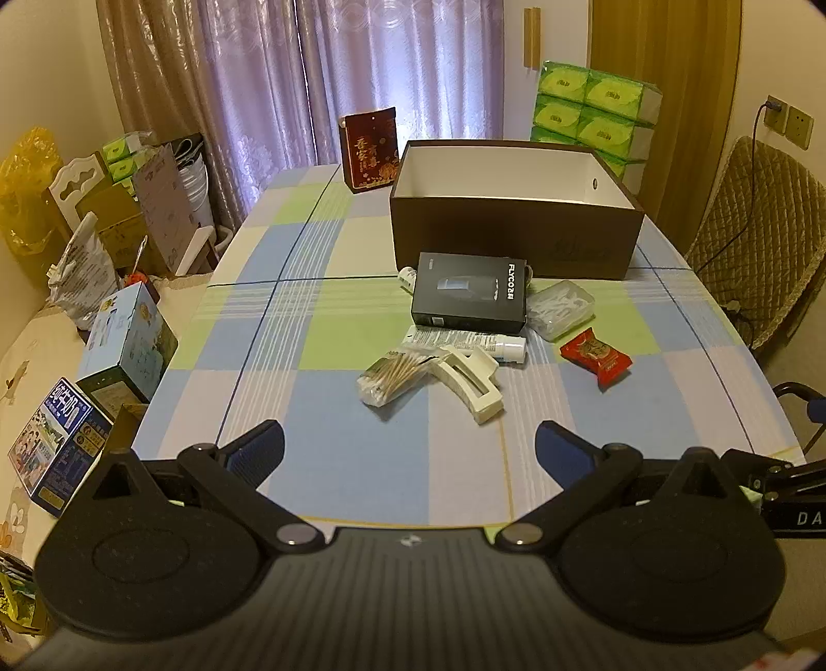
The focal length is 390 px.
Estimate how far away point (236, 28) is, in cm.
113.3
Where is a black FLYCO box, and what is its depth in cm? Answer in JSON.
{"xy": [460, 292], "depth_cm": 43.4}
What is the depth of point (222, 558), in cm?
4.9
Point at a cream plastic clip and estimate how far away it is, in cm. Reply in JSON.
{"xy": [469, 376], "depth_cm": 38.6}
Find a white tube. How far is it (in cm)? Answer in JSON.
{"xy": [506, 348], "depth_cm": 40.3}
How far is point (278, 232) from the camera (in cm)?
66.0
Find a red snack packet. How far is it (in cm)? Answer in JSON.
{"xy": [583, 350], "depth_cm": 39.5}
